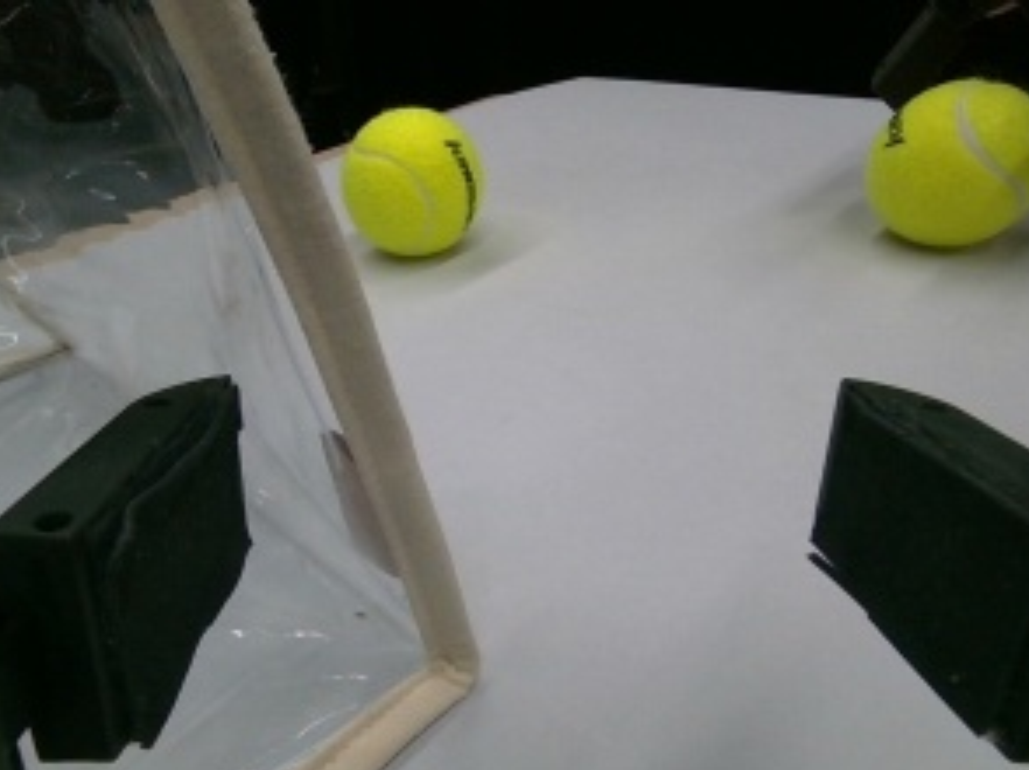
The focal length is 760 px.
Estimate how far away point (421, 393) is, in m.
0.271
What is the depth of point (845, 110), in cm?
54.4
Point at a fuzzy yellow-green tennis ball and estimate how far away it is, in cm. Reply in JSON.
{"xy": [960, 162], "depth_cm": 29.7}
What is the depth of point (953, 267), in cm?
32.1
